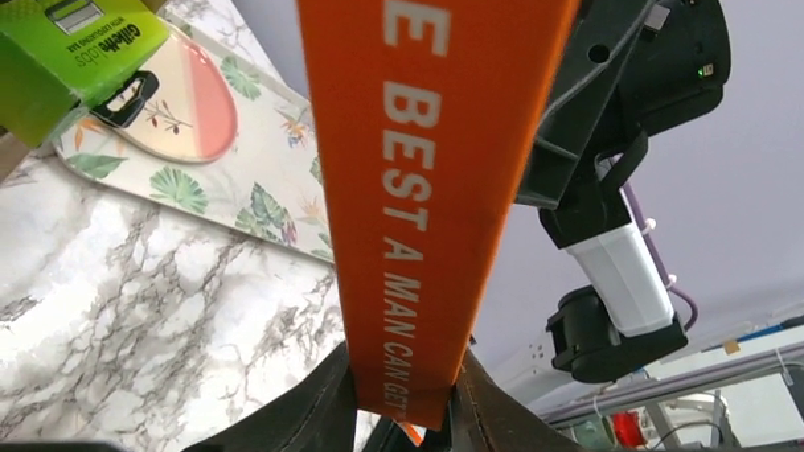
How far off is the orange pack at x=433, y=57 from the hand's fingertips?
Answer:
The orange pack at x=433, y=57 lies roughly 10.7 centimeters from the fingertips.
